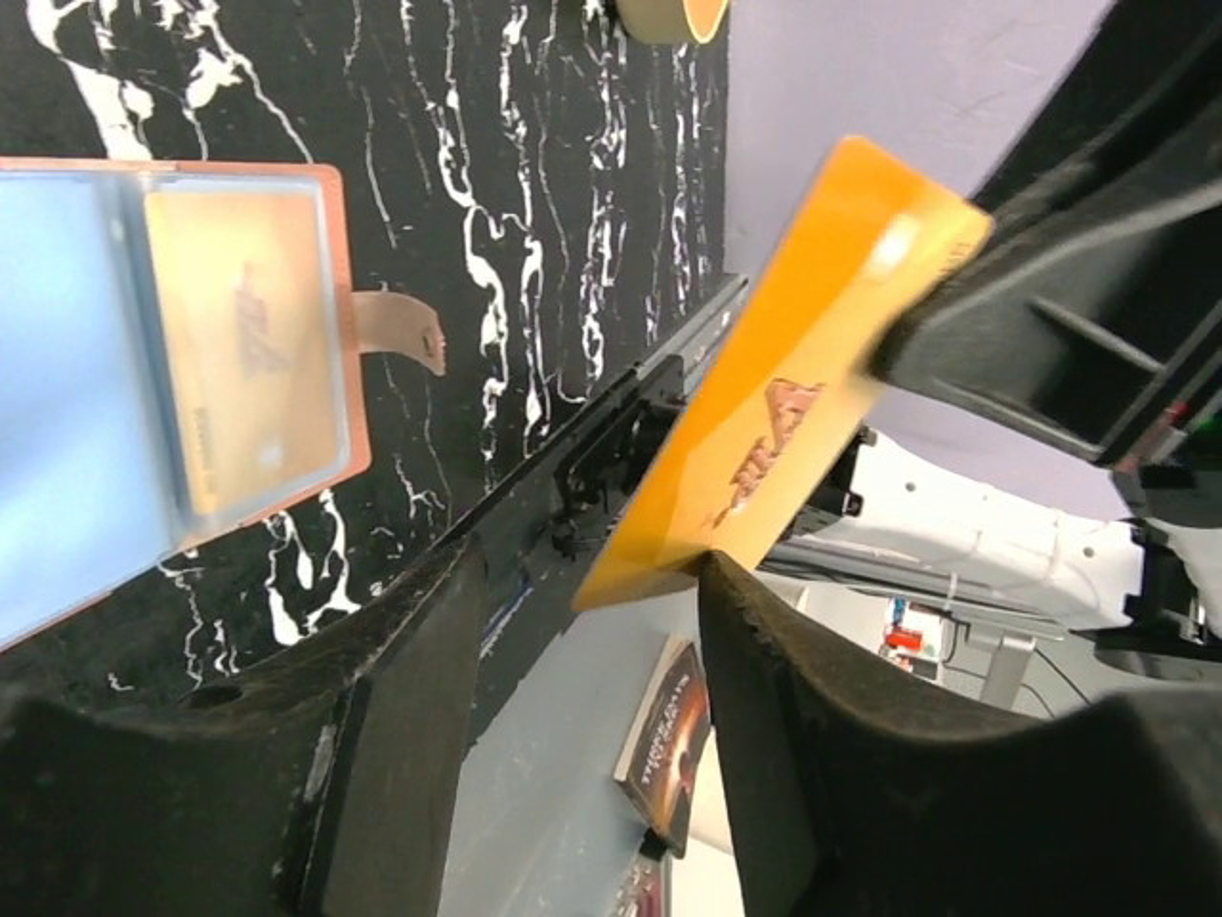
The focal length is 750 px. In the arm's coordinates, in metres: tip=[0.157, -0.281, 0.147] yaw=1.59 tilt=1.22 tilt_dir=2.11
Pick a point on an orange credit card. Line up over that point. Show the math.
Orange credit card: at (787, 392)
Going straight down, the gripper lands at: (166, 466)
Error right in the image ≈ -0.001 m
Error up in the image ≈ 0.039 m
Image right, in the arm's axes = (cos(yaw), sin(yaw)) = (cos(1.59), sin(1.59)) = (-0.019, 1.000)
Image up, in the arm's axes = (-sin(yaw), cos(yaw)) = (-1.000, -0.019)
Move = error right × image right + error up × image up = -0.001 × (-0.019, 1.000) + 0.039 × (-1.000, -0.019) = (-0.039, -0.002) m
Target = tip + move = (0.157, -0.281) + (-0.039, -0.002) = (0.118, -0.283) m
Length of the move = √((-0.039)² + (-0.002)²) = 0.039 m
Lined up before the move (within 0.02 m)? 0.039 ≥ 0.02, so no
